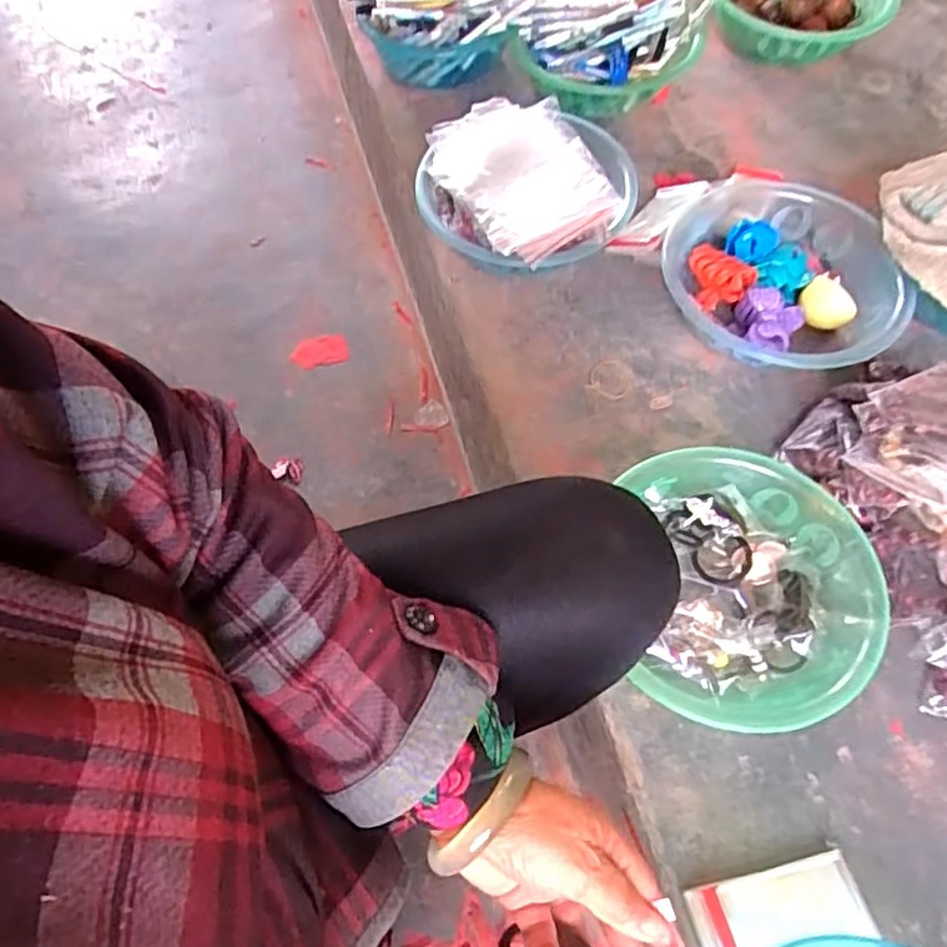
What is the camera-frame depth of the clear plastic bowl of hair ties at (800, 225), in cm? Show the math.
Edge pixels: (663, 285), (912, 285)
Actual size across the line of sight ≈ 26.3 cm
Apparent size = 912 - 663 = 249 px
Focal length ≈ 690 px
Depth = focal length × actual size / apparent size = 690 × 26.3 / 249 = 72.9 cm
